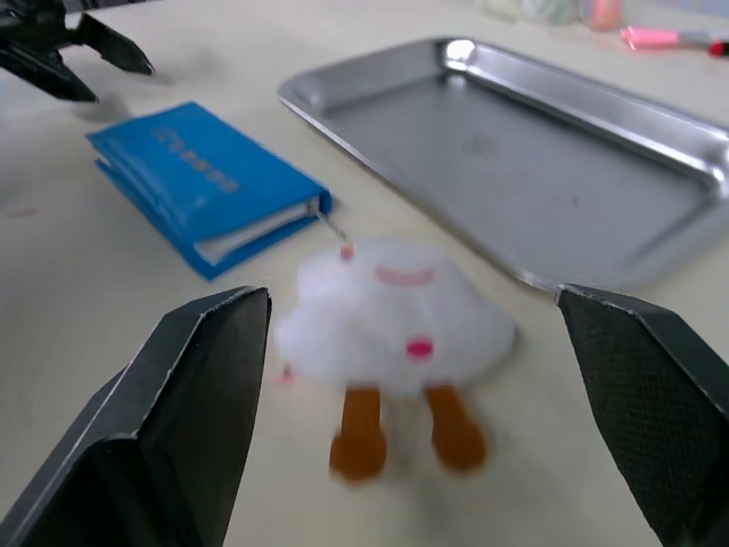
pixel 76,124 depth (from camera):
37.1cm.
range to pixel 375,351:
18.5cm.
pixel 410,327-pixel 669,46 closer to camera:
Pixel 410,327.
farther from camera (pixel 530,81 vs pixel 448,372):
Pixel 530,81.
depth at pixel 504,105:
38.2cm.
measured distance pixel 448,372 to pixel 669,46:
52.6cm.
